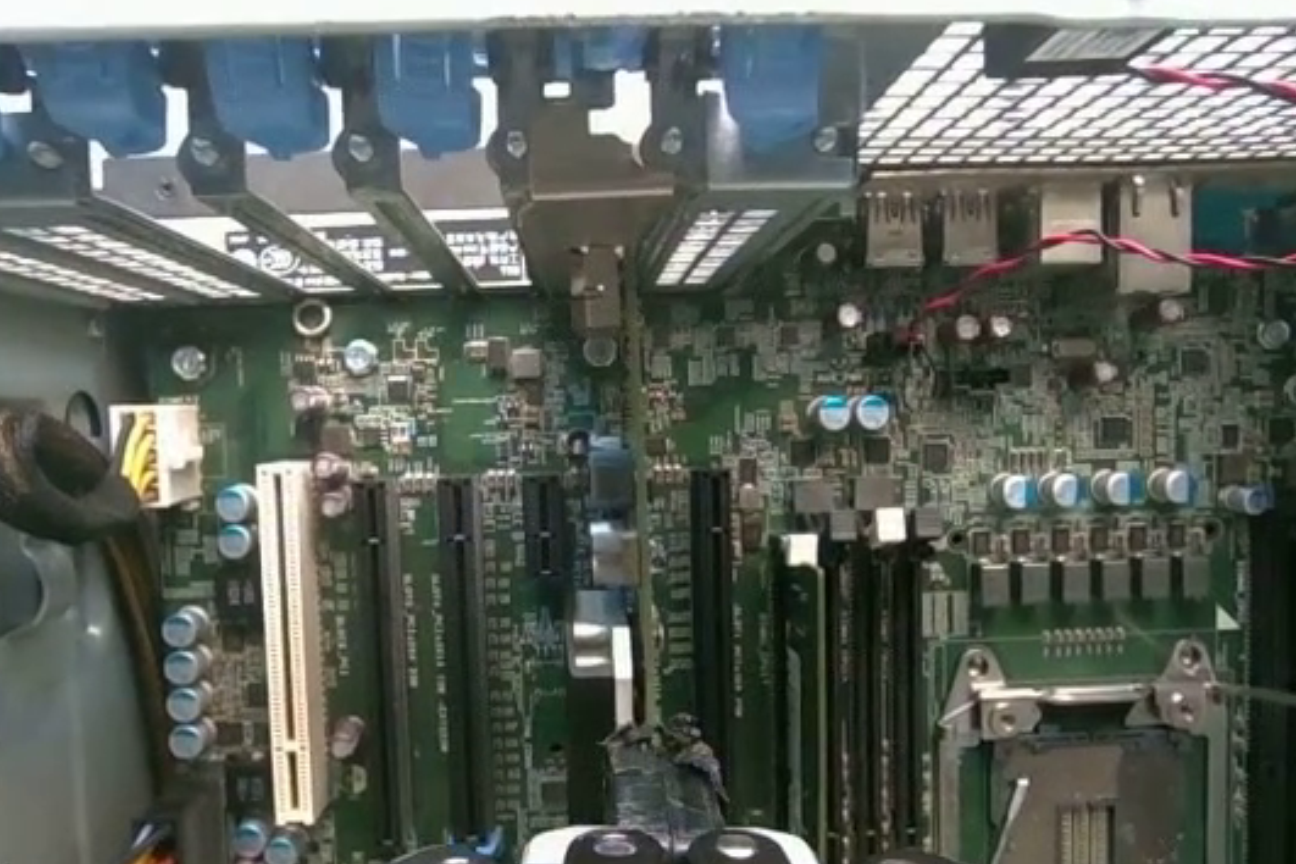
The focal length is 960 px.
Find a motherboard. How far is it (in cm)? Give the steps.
Pixel: (901, 550)
Edge pixels: (161, 551), (1249, 599)
Size in the image = √((1249 - 161)² + (599 - 551)²) = 1089 px
Physical size ≈ 27.6 cm
Depth = focal length × physical size / size in the image = 960 × 27.6 / 1089 = 24.3 cm
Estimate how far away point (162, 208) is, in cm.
14.4
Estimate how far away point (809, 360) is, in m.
0.238
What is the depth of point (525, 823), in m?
0.242
